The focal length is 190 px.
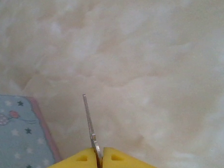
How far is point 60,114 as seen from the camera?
18.6 centimetres

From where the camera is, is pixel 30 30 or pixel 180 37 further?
pixel 30 30

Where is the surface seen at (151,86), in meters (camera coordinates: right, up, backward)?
(0.030, -0.002, -0.152)

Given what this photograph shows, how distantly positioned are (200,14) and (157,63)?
0.04m

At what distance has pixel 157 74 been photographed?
0.497ft

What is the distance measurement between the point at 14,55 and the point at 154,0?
0.560 feet

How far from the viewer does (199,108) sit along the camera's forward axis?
137mm

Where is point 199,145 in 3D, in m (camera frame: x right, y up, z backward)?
(0.059, -0.042, -0.134)

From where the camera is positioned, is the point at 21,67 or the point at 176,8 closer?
the point at 176,8

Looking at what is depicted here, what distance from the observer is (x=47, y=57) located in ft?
0.66

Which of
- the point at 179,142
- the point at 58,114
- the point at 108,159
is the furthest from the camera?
the point at 58,114

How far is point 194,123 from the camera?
0.14m

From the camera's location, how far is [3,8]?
24.4cm

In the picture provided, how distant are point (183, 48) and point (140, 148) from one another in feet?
0.27

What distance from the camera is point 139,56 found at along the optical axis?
159 millimetres

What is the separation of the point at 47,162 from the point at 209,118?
13.1cm

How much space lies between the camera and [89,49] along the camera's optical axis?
180mm
